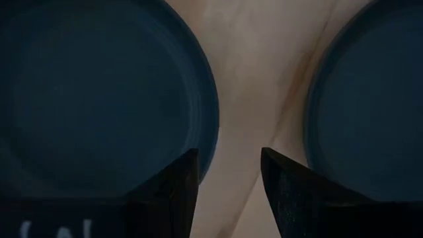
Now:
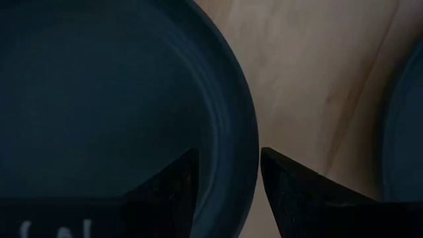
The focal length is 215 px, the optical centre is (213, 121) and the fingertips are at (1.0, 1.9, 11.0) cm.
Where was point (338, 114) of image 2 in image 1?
[285, 95]
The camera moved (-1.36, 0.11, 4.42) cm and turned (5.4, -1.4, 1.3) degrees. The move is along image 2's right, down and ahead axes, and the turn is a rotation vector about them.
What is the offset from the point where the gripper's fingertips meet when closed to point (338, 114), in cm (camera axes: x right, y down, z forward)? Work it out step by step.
Match in image 1: (285, 95)
Lens distortion: small
Corrected for the turn = (285, 95) rotated by (-5.4, 1.4, -1.3) degrees = (290, 114)
Parallax in x = 290 - 338 = -48 px
Pixels from centre = 290 - 213 = 77 px
Depth = (focal length * move right - pixels from centre * move ahead) / parallax = (215 * (-1.36) - 77 * 4.42) / (-48) = (-292.4 - 340.34) / (-48) = -632.74 / (-48) = 13.2 cm
Right of the camera = (x - centre x) * depth / focal length = (338 - 213) * 13.2 / 215 = 7.7 cm
Down from the camera = (y - centre y) * depth / focal length = (114 - 121) * 13.2 / 215 = -0.4 cm
From the fingertips = (right, down, depth) - fingertips = (7.7, -0.4, 13.2) - (1.0, 1.9, 11.0) = (6.7, -2.3, 2.2) cm
Between the fingers? no
